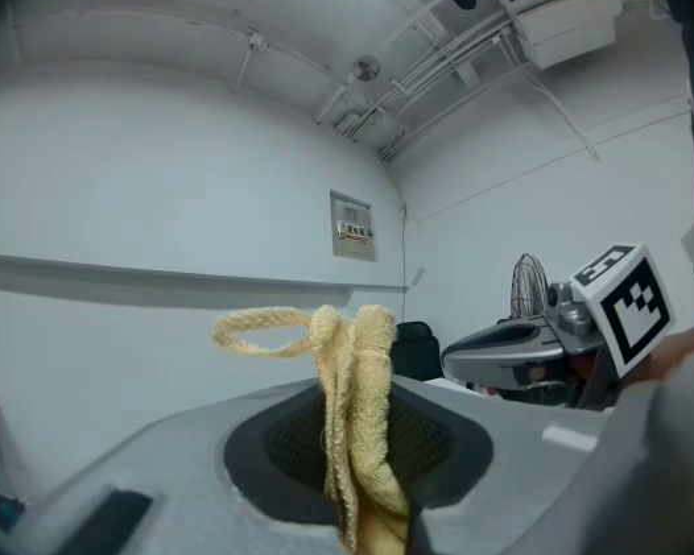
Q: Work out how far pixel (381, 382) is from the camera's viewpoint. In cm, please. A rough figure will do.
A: 6 centimetres
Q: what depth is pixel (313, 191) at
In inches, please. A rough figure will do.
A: 55 inches
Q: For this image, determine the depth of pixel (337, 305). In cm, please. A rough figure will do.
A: 148 centimetres
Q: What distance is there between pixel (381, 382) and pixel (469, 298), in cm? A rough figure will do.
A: 171 centimetres
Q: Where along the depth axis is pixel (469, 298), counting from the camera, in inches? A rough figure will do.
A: 57 inches
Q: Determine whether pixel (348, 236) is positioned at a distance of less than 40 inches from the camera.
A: No
